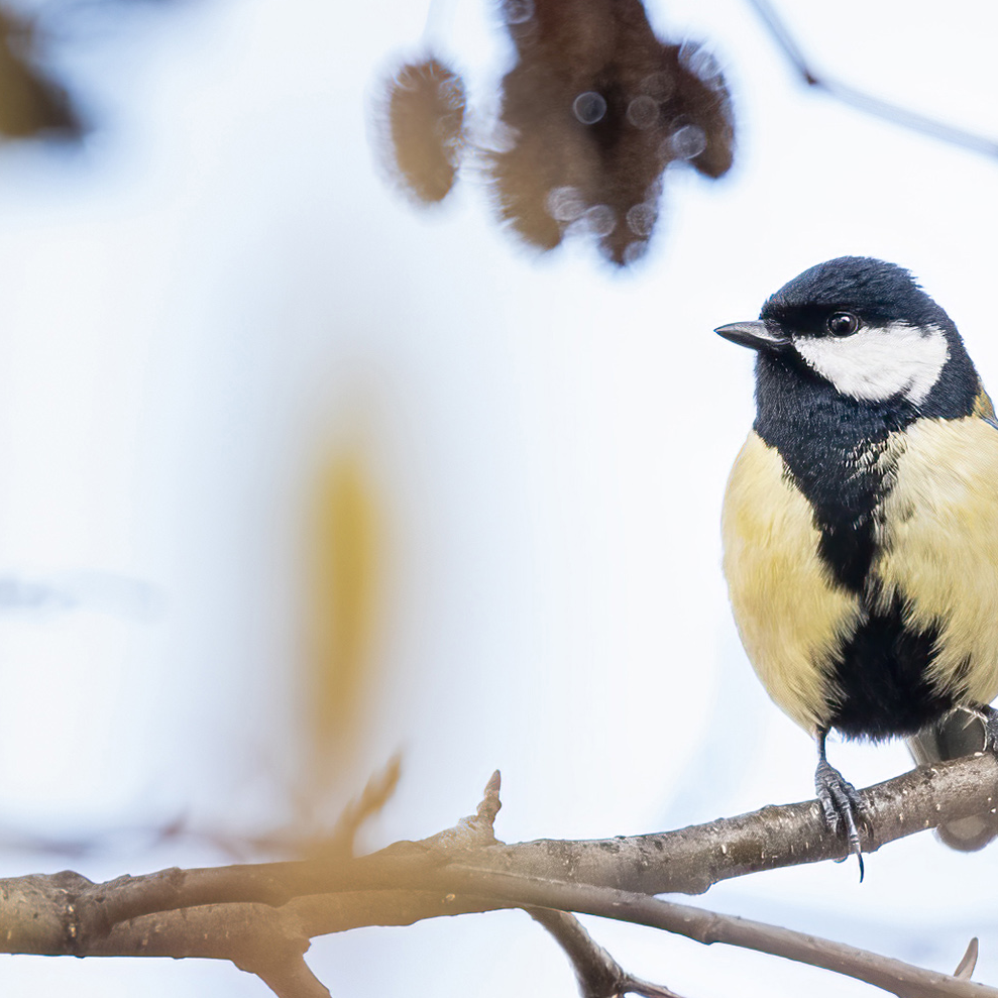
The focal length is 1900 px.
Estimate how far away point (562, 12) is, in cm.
25.7
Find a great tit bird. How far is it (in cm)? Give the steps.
Location: (884, 534)
Edge pixels: (826, 263), (953, 844)
Size in pixels = √((953 − 826)² + (844 − 263)²) = 595 px
Real size ≈ 11.0 cm
Distance from the camera = focal length × real size ÷ size in pixels = 1900 × 11.0 ÷ 595 = 35.1 cm
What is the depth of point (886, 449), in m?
0.347
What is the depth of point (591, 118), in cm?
25.6
